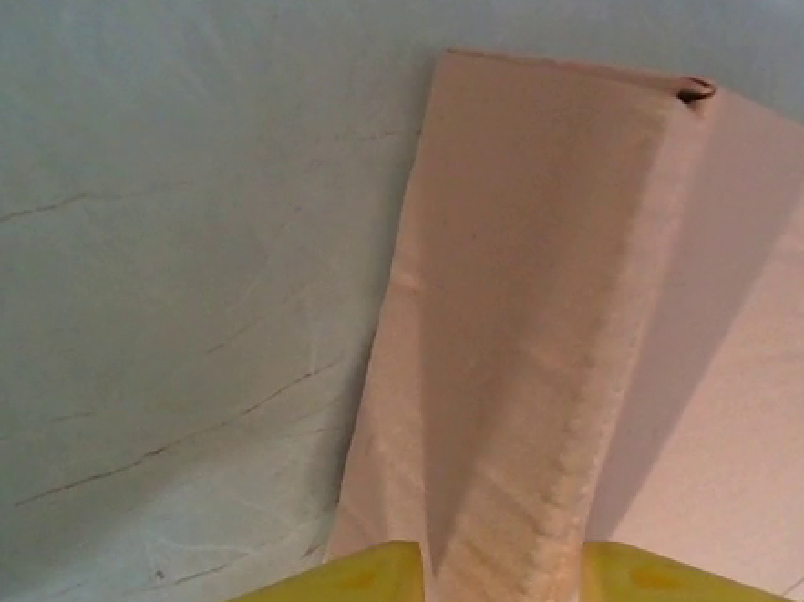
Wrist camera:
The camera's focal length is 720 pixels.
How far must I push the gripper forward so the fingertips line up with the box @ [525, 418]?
1 cm
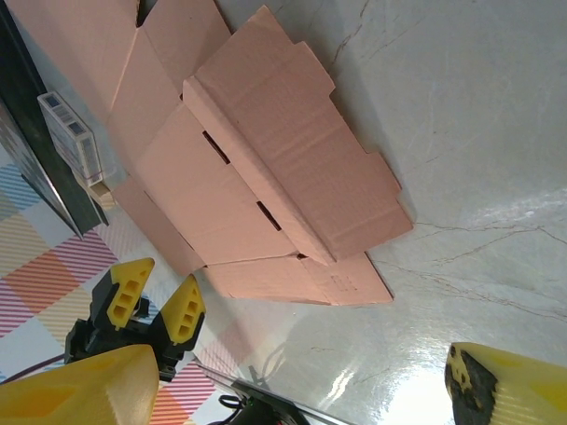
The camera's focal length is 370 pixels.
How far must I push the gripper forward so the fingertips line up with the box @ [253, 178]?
9 cm
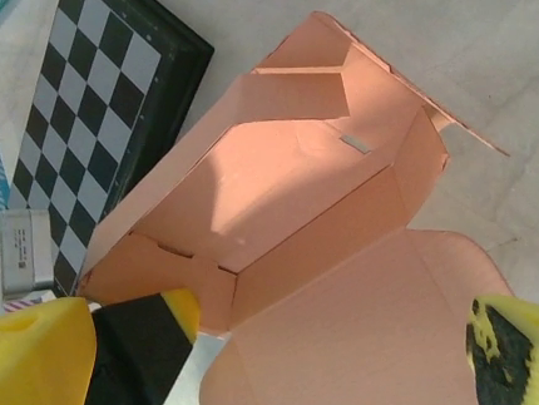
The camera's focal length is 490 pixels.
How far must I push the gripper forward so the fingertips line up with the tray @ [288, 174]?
16 cm
